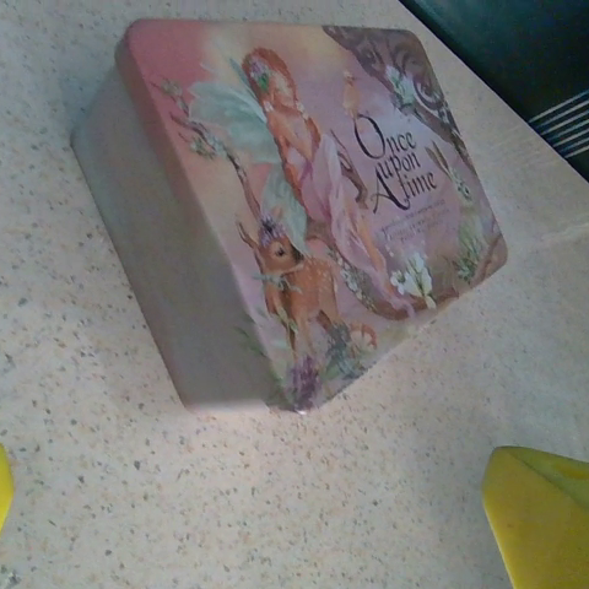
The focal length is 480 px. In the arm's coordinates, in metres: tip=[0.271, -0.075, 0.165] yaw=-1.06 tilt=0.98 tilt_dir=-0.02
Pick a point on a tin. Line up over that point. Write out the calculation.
Tin: pixel (301, 209)
Spot straight below the gripper: (40, 459)
Offset right in the image ≈ 0.079 m
Offset up in the image ≈ 0.110 m
Image right, in the arm's axes = (cos(yaw), sin(yaw)) = (cos(-1.06), sin(-1.06)) = (0.489, -0.872)
Image up, in the arm's axes = (-sin(yaw), cos(yaw)) = (0.872, 0.489)
Move = offset right · image right + offset up · image up = 0.079 · (0.489, -0.872) + 0.110 · (0.872, 0.489) = (0.135, -0.015) m
Target = tip + move = (0.271, -0.075) + (0.135, -0.015) = (0.406, -0.090) m
Length of the move = √(0.135² + (-0.015)²) = 0.136 m
Lined up to begin with (within 0.02 m)? 0.136 ≥ 0.02, so no
